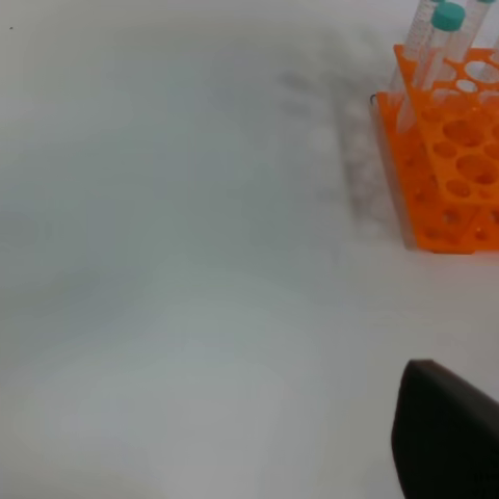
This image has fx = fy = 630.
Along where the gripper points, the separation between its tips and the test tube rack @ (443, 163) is 348 millimeters.
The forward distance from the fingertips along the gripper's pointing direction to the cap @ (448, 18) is 397 millimeters.
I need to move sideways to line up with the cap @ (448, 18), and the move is 202 millimeters right.
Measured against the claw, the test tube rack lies right.
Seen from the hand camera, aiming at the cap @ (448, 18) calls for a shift up.
